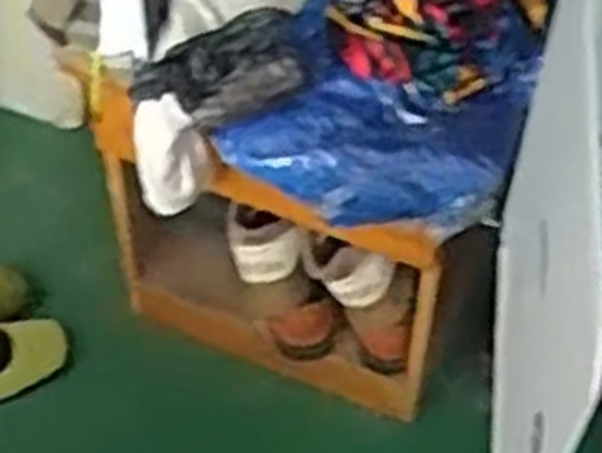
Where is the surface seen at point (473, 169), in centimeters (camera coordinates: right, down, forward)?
(14.9, -4.9, 106.3)

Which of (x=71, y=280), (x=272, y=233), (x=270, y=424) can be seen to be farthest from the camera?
(x=71, y=280)

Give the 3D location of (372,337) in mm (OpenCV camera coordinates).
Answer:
(86, 135, 1507)

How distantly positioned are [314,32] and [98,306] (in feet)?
2.392

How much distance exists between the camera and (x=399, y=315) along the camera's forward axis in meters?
1.459

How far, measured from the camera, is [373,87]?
1.112 metres

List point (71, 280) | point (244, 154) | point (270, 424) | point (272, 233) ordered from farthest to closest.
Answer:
point (71, 280) → point (270, 424) → point (272, 233) → point (244, 154)

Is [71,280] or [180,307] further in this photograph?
[71,280]

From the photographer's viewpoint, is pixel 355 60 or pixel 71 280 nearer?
pixel 355 60

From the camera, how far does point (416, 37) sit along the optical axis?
111.6 centimetres

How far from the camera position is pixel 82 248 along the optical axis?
5.905 feet

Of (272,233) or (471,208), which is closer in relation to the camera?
(471,208)

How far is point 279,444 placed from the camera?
5.142 ft

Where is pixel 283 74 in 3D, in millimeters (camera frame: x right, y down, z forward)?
(-15, -130, 1068)

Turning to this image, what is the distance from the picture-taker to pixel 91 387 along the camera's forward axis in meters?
1.626

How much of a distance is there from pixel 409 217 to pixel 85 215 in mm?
842

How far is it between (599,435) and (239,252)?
0.469m

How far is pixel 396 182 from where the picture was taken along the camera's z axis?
1.066 m

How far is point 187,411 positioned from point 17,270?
1.057 ft

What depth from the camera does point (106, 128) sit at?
1.312 meters

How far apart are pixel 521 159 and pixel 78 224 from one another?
94.7cm

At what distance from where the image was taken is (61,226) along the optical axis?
182.4cm

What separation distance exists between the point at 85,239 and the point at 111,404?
295mm
